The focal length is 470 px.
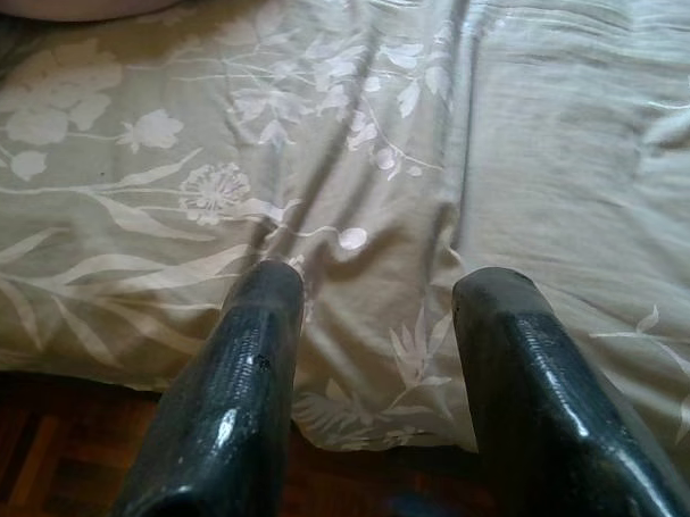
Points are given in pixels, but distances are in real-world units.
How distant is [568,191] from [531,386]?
32.1 cm

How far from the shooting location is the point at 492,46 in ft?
1.341

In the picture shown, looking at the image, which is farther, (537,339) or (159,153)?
(159,153)

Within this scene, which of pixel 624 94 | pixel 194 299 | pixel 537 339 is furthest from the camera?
pixel 624 94

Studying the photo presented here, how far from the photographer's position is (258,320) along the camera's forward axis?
7.0 cm

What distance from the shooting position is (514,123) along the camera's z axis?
14.61 inches

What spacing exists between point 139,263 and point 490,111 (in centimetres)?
30.0

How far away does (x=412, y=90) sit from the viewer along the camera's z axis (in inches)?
15.02

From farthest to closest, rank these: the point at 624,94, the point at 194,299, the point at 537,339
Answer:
1. the point at 624,94
2. the point at 194,299
3. the point at 537,339

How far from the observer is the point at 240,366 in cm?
6.2

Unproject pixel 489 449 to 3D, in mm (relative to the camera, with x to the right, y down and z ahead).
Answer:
(25, 33, 79)

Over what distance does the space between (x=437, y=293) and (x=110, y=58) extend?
1.165 feet

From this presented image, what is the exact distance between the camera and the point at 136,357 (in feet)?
1.098

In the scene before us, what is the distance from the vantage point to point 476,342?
8.7cm

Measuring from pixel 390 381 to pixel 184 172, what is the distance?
22.2 cm

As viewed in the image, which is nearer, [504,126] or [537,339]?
[537,339]

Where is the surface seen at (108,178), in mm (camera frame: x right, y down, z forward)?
(-186, -63, 358)

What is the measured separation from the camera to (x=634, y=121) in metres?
0.371

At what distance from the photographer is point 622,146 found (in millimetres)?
360

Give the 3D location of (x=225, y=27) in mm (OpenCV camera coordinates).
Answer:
(-111, -214, 423)

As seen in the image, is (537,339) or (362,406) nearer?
(537,339)

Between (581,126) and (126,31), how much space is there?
41.1 cm

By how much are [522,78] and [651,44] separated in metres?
0.130
